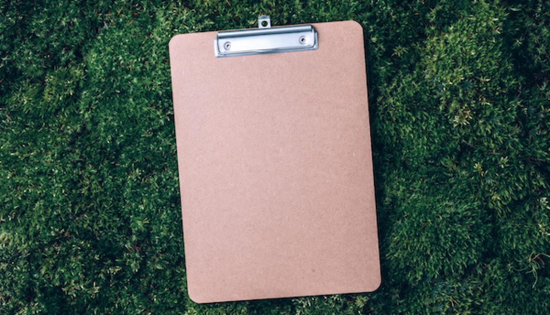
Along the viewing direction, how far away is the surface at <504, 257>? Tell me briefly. Depth: 72.4 centimetres.
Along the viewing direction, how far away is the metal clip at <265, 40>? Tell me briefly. Depth: 69.0 centimetres.
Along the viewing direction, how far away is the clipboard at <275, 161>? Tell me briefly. Depth: 69.7 centimetres.
